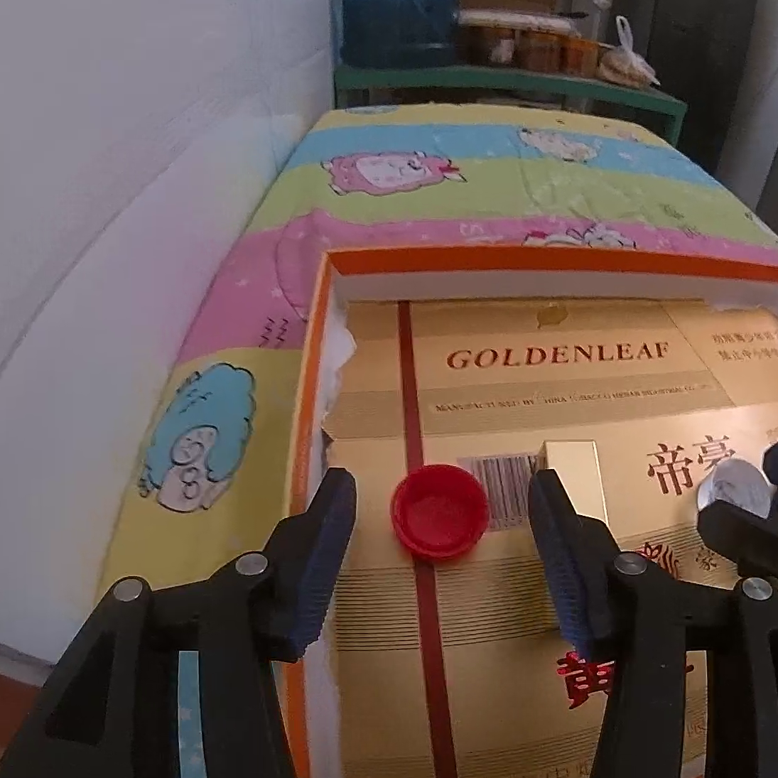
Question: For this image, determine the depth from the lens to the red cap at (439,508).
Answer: approximately 13.8 centimeters

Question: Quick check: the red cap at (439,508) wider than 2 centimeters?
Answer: yes

